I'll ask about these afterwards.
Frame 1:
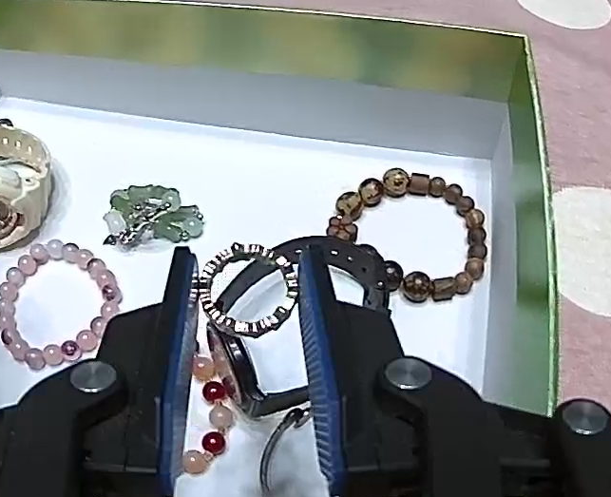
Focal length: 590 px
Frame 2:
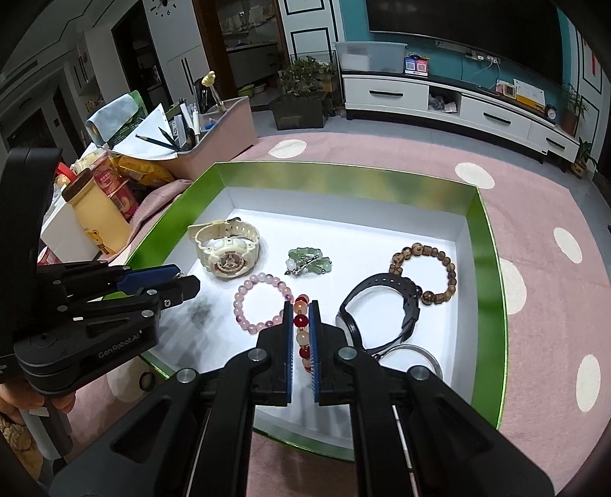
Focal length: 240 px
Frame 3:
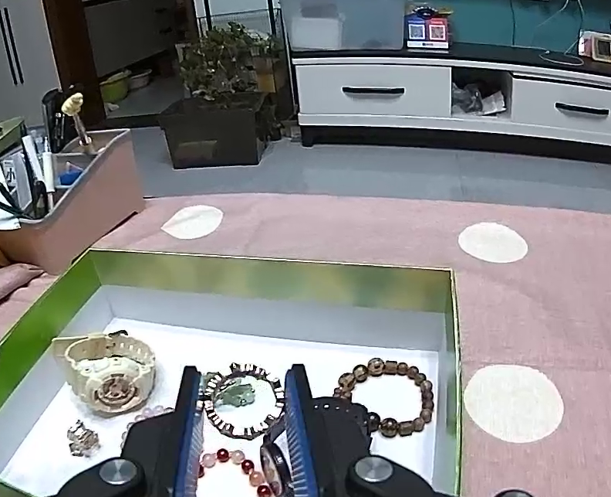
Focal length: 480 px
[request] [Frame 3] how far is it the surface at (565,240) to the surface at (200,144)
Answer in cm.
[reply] Around 156.7 centimetres.
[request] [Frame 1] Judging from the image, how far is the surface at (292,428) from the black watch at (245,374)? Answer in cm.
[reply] Around 3.4 centimetres.
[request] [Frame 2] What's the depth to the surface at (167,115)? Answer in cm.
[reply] Around 38.3 centimetres.
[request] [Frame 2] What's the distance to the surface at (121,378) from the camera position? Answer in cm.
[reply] Around 16.1 centimetres.
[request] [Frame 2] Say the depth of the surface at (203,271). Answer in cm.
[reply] Around 23.8 centimetres.
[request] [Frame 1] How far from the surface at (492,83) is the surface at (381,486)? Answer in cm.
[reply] Around 19.3 centimetres.
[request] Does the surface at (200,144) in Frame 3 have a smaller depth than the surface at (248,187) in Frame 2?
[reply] Nope.
